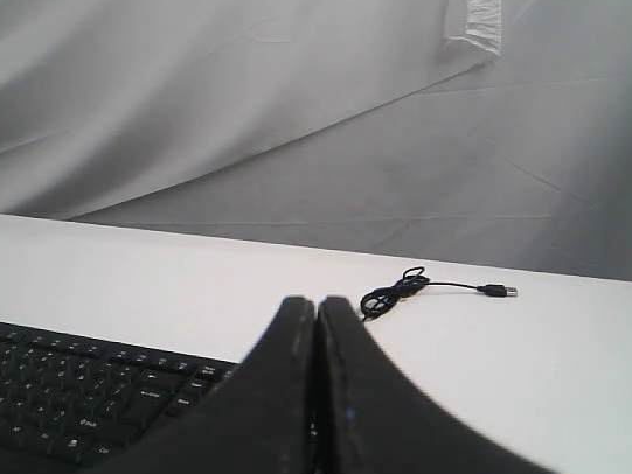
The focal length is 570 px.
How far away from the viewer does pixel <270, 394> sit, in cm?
approximately 7.8 centimetres
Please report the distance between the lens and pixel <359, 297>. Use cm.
approximately 63.1 centimetres
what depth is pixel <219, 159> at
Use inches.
approximately 32.8 inches
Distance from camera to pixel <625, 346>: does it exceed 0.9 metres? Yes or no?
no
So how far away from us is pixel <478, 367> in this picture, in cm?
approximately 50.7 centimetres
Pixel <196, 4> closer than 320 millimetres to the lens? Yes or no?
no
